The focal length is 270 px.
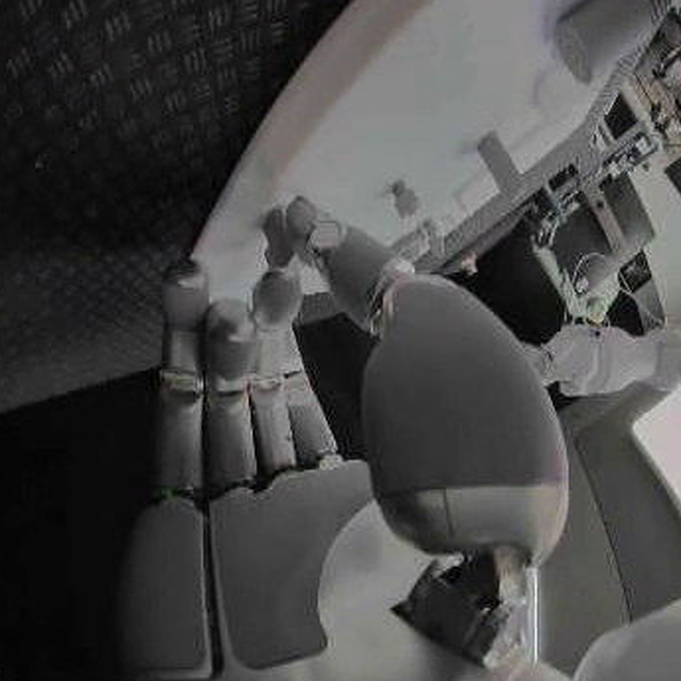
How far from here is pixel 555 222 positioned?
2.977 ft

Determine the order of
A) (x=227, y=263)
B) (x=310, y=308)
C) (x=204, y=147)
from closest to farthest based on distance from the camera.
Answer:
(x=204, y=147) < (x=227, y=263) < (x=310, y=308)

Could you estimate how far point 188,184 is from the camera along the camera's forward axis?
0.286 feet

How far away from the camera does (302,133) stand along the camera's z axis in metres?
0.075

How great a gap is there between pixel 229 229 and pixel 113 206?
5.5 centimetres

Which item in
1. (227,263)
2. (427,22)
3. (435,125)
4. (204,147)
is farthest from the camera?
(227,263)

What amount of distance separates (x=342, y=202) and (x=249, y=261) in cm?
6.5

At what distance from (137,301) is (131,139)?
87 millimetres

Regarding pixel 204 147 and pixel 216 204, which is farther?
pixel 216 204

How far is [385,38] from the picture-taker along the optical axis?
5.6 centimetres

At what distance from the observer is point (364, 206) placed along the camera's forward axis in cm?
13.7

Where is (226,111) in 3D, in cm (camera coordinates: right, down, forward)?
(-3.9, -6.1, 7.1)

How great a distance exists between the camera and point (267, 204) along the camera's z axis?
116 mm

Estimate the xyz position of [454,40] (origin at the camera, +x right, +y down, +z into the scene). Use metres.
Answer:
(0.039, -0.081, 0.061)

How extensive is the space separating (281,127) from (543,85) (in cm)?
19.7

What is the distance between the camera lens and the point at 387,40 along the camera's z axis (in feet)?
0.183

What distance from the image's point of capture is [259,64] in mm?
63

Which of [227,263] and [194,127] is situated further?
[227,263]

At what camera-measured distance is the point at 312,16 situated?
0.056 metres

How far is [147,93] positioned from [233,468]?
0.102 metres

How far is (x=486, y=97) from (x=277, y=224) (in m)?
0.118

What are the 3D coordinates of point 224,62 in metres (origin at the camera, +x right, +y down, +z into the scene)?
(-0.035, -0.065, 0.056)

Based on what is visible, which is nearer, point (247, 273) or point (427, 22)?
point (427, 22)
